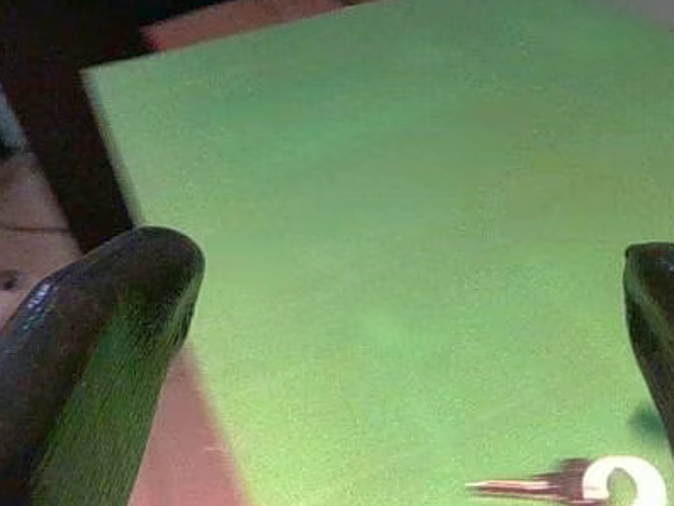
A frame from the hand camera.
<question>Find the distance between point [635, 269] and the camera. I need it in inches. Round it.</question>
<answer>4</answer>
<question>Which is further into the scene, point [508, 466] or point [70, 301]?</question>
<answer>point [508, 466]</answer>
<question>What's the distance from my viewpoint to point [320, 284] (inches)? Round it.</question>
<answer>15</answer>
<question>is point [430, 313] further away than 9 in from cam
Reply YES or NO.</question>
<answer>YES</answer>
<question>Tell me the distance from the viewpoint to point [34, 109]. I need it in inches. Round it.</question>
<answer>36</answer>
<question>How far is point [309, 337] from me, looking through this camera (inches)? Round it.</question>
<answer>13</answer>
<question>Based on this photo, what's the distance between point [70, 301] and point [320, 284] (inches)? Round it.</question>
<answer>12</answer>
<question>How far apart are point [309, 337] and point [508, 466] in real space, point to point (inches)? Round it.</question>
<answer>4</answer>
